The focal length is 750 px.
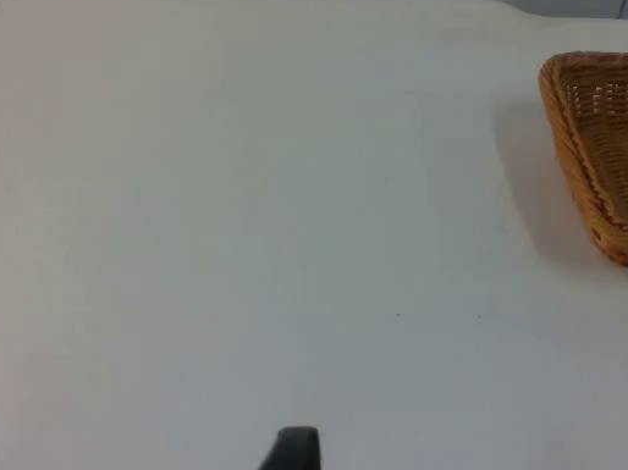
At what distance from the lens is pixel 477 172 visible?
59.5 cm

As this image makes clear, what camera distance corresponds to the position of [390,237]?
542 mm

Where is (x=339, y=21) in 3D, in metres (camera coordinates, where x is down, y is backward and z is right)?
(-0.209, -0.747, 0.025)

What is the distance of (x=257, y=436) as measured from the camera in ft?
1.406

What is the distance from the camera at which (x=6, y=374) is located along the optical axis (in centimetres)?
45.5

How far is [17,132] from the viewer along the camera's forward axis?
2.012ft

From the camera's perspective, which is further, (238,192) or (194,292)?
(238,192)

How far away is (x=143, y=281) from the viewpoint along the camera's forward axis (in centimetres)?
50.8

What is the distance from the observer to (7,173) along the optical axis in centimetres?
57.9

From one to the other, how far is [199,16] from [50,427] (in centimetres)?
45.1

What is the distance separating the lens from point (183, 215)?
1.815ft

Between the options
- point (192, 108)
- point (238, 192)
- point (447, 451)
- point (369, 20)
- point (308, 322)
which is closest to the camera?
point (447, 451)

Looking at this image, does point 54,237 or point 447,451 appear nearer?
point 447,451

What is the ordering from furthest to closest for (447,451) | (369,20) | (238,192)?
(369,20)
(238,192)
(447,451)

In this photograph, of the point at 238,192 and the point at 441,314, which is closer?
the point at 441,314

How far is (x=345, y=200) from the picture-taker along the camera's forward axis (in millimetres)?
568

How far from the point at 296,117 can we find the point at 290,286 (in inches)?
7.36

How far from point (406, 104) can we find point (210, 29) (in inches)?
8.23

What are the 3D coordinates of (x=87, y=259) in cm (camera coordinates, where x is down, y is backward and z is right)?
(1.7, -52.1, -15.5)

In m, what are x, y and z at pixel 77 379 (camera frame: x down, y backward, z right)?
(0.087, -0.454, -0.141)

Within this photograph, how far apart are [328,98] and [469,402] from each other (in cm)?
31.6

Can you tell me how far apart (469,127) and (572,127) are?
0.097m

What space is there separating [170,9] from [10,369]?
0.423 m
